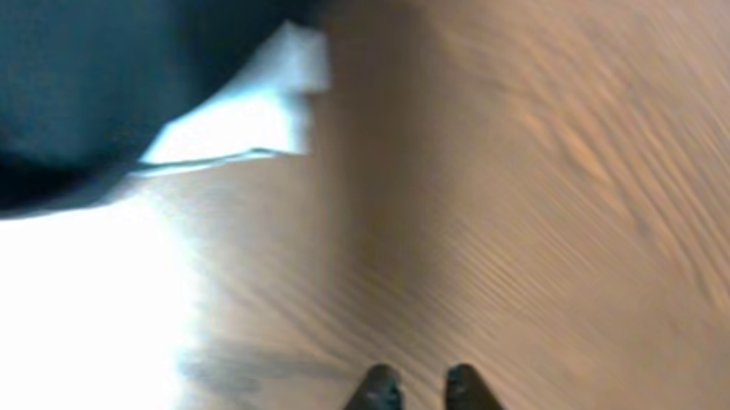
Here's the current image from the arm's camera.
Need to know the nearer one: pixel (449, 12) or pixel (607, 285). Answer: pixel (449, 12)
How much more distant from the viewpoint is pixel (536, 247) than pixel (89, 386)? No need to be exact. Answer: approx. 3 inches
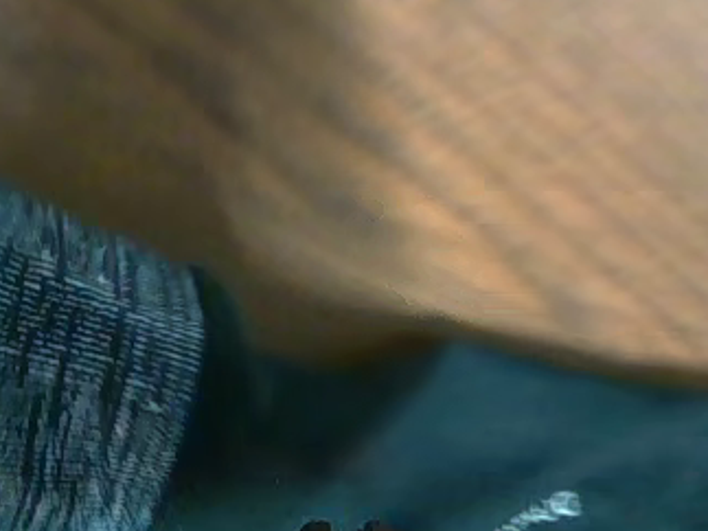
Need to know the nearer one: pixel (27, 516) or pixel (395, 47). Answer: pixel (27, 516)
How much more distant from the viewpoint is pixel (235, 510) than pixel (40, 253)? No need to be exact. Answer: approx. 1 inch
